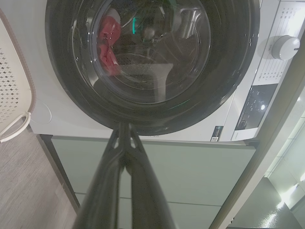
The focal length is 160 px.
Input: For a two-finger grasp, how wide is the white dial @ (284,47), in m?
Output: 0.058 meters
